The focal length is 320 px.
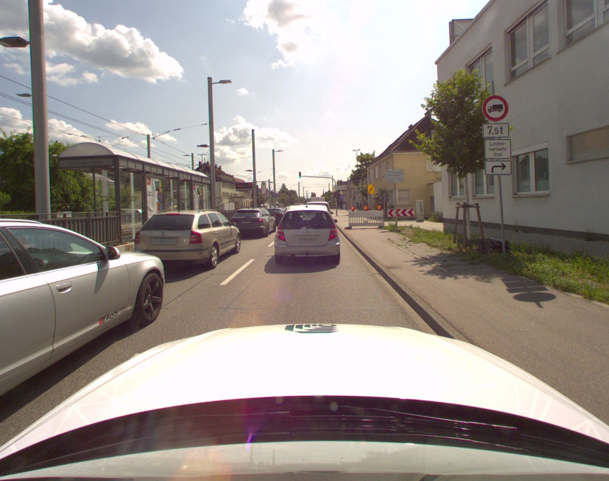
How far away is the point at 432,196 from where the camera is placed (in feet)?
91.0

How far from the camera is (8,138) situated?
3198 centimetres

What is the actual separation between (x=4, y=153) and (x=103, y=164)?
33461 mm

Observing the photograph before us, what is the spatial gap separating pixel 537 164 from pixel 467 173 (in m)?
4.94

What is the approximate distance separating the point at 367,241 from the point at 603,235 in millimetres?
6937

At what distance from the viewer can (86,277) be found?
3132 mm

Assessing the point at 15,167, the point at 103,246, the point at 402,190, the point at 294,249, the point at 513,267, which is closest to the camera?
the point at 103,246

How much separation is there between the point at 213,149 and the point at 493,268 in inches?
625

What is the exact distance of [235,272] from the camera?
24.6 feet

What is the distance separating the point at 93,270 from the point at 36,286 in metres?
0.68

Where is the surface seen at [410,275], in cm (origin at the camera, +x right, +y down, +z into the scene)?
(206, 66, 624)

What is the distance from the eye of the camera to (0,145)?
3073 cm

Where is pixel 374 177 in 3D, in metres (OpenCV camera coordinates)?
(8.44, -7.45, 37.01)

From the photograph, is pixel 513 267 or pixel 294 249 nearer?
pixel 513 267

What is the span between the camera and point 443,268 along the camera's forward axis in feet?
22.0

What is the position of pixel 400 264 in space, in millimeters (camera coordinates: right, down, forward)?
(2261, 539, 7468)

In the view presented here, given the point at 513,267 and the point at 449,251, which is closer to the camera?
the point at 513,267

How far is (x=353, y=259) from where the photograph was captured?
902cm

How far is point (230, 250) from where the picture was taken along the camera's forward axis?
10.4 metres

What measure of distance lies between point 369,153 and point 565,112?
121 feet

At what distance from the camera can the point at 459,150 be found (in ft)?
27.6

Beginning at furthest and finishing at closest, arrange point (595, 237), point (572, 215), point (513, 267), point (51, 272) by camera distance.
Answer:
point (572, 215), point (595, 237), point (513, 267), point (51, 272)

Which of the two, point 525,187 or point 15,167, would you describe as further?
point 15,167
